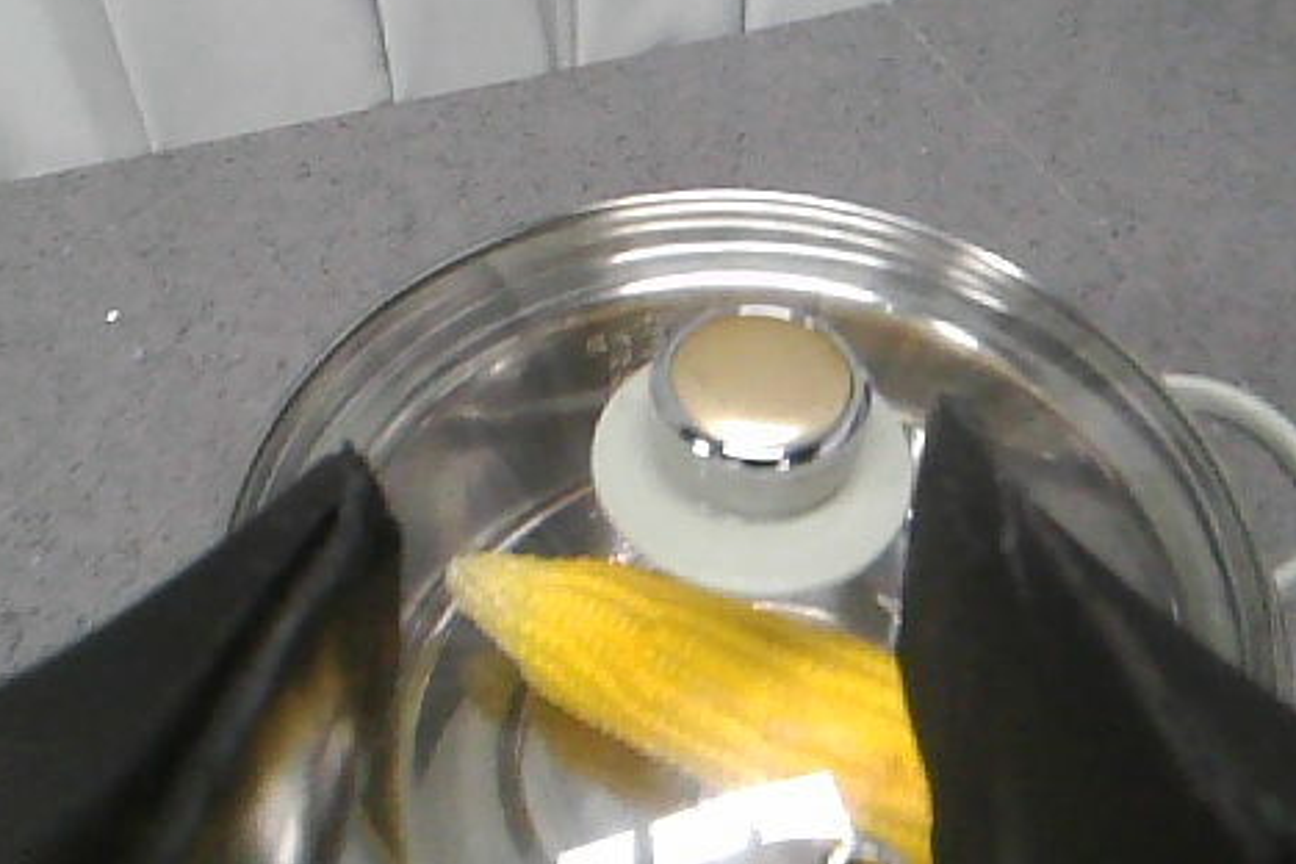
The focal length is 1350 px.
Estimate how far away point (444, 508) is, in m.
0.36
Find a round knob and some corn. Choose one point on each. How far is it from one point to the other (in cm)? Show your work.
Round knob: pixel (762, 391), depth ≈ 27.5 cm
Corn: pixel (743, 696), depth ≈ 33.3 cm
Difference across the image ≈ 8.1 cm
Depth difference = 33.3 - 27.5 = 5.8 cm
Straight-line distance = √(difference across the image² + depth difference²) = √(8.1² + 5.8²) = 10.0 cm
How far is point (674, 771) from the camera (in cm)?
33.4
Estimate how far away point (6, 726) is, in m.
0.07
